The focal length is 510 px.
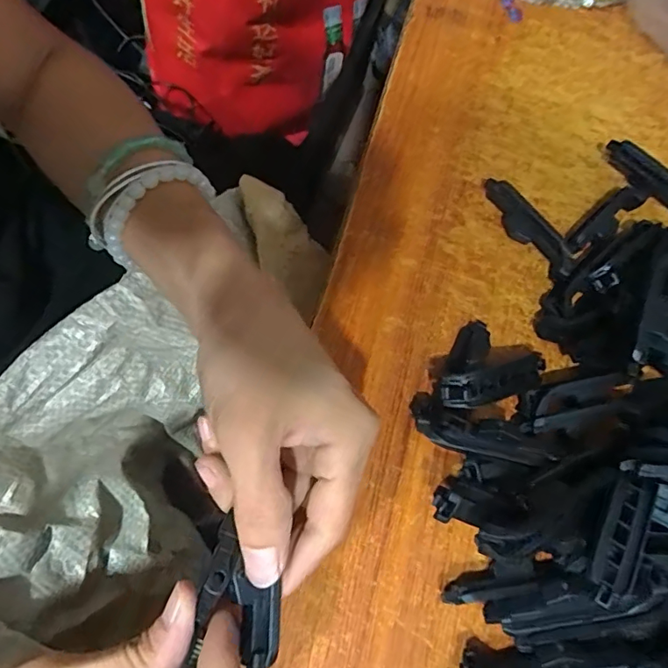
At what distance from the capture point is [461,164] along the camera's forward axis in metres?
0.34

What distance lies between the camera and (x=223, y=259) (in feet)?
0.68

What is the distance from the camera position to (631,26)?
419 mm

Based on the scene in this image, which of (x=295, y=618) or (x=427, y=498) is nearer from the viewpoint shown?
(x=295, y=618)

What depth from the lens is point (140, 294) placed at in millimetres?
325

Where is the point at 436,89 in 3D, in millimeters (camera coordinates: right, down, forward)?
(70, -168, 353)

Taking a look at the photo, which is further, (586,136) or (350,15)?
(350,15)

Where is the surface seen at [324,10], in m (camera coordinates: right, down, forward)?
(-0.011, -0.370, 0.586)

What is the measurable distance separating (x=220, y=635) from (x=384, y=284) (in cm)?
19.3

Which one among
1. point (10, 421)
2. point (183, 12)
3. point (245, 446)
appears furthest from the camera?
point (183, 12)

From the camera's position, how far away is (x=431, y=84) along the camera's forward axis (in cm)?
35.3

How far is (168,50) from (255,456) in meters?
0.61

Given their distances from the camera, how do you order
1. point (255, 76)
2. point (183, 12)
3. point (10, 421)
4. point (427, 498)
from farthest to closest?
point (255, 76) > point (183, 12) > point (10, 421) > point (427, 498)

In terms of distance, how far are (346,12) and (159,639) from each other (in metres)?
0.66

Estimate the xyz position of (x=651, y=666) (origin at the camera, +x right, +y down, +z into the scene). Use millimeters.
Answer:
(132, 138, 213)

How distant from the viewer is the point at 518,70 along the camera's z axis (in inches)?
14.78

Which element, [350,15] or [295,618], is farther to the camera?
[350,15]

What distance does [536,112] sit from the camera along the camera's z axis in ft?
1.20

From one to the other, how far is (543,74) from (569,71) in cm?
2.5

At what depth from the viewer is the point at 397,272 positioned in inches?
11.84

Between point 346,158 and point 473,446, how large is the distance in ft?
3.02

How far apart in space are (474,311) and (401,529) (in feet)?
0.42

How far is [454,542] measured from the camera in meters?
0.25
